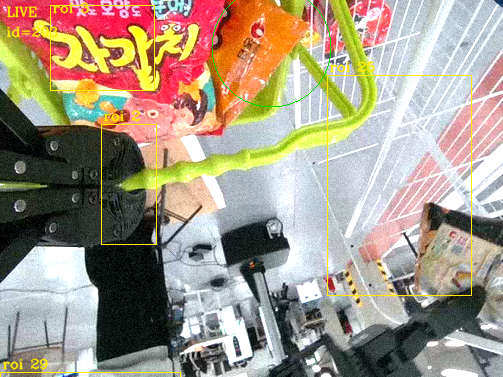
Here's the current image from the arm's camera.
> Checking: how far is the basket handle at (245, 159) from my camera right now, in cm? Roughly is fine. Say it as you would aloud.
twenty centimetres
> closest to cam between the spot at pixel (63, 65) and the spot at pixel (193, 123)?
the spot at pixel (63, 65)
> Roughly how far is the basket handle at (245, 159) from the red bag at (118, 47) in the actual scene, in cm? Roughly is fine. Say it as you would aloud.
thirteen centimetres
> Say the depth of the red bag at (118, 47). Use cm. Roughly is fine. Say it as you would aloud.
twenty-two centimetres
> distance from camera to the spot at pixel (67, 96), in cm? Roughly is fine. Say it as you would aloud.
twenty-five centimetres
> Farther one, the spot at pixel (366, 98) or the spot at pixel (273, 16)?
the spot at pixel (273, 16)
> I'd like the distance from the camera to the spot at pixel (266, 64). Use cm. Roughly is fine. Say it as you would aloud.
twenty-seven centimetres
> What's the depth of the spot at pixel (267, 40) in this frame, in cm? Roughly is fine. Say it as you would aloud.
twenty-six centimetres
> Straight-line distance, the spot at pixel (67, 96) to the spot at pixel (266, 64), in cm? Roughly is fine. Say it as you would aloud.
seventeen centimetres
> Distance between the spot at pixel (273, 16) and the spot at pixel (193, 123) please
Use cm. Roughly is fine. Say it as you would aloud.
eleven centimetres
